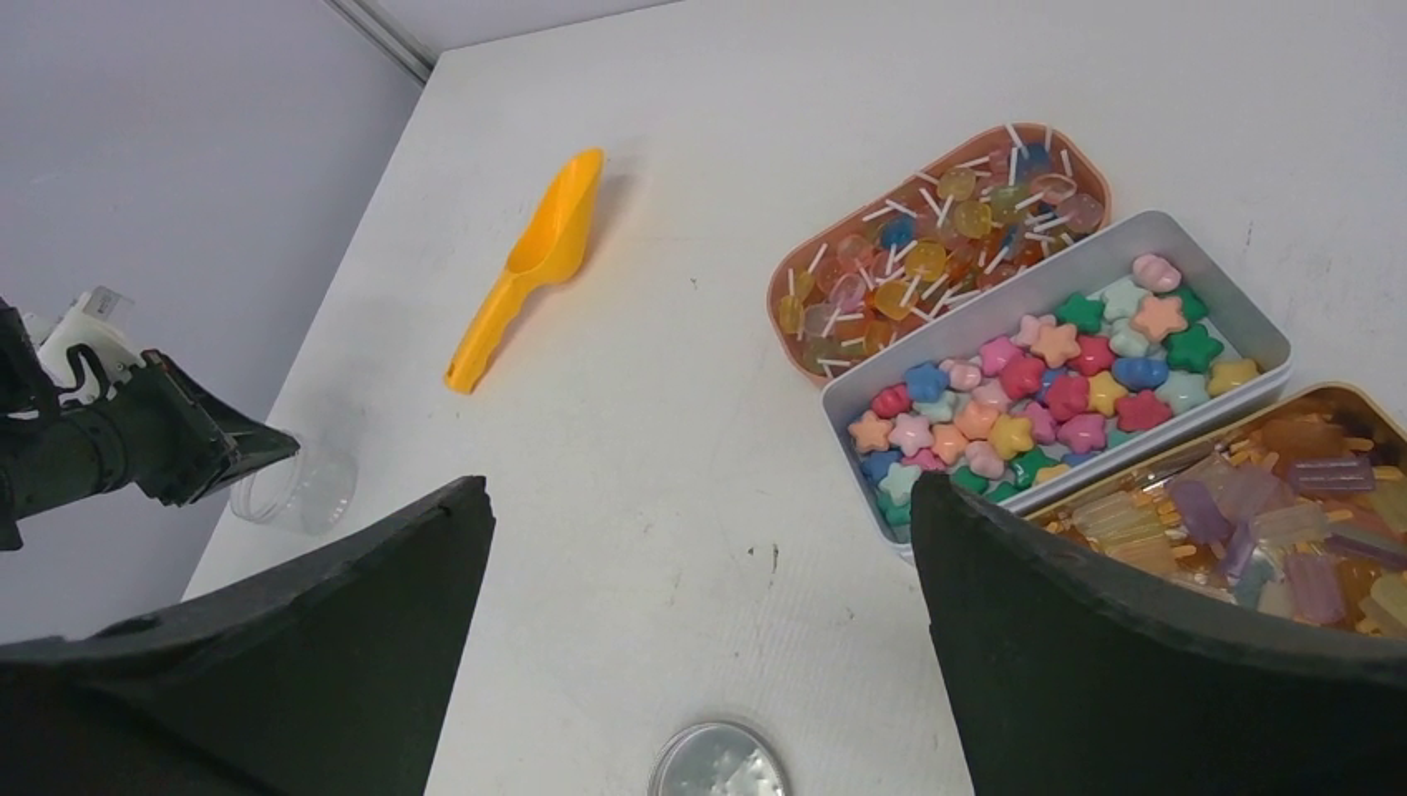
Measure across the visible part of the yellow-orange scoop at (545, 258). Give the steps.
True size ≈ 21.8 cm
Edge pixels: (466, 391), (603, 162)
Apparent size = √((603 - 466)² + (391 - 162)²) = 267 px
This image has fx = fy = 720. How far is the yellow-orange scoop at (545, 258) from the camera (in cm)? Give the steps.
Depth = focal length · true size / apparent size = 720 · 21.8 / 267 = 58.8 cm
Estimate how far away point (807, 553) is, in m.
0.414
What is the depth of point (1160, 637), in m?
0.068
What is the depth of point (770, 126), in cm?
55.1
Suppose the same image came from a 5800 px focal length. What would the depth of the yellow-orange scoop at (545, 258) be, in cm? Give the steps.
Depth = focal length · true size / apparent size = 5800 · 21.8 / 267 = 473.6 cm
